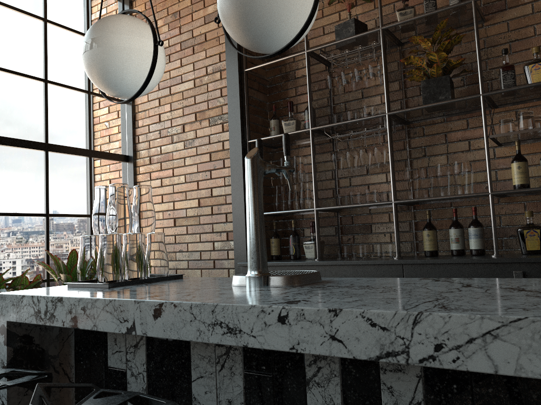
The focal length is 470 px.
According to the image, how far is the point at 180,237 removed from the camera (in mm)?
3953

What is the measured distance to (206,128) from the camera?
12.6ft

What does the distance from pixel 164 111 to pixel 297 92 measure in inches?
47.2

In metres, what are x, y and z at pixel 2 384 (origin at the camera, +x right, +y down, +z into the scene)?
(-0.78, 0.53, 1.36)

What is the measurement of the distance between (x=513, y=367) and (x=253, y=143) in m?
3.03

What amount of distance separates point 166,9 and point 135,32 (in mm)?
2590

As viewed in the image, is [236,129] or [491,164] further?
[236,129]

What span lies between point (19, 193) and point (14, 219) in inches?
8.0

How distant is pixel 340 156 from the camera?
127 inches

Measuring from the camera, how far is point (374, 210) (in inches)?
134

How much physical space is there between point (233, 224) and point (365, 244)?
3.34 ft

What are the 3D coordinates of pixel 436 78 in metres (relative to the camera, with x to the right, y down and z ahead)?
(1.02, -0.76, 2.88)

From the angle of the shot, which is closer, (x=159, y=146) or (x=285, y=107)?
(x=285, y=107)

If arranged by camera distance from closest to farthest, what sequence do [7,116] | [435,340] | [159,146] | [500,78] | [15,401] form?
1. [435,340]
2. [15,401]
3. [500,78]
4. [7,116]
5. [159,146]

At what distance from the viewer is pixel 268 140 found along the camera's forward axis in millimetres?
3638

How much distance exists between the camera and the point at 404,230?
3055mm

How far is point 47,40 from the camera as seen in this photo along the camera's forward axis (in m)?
3.79

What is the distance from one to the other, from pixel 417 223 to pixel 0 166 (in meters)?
3.00

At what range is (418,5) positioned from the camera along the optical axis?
10.8ft

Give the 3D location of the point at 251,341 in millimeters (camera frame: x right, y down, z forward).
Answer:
(-44, 330, 1106)

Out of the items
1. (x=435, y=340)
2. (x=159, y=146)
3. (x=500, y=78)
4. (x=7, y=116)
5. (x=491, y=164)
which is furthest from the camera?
(x=159, y=146)

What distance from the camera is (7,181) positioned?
135 inches

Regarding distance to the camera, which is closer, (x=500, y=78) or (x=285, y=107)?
(x=500, y=78)
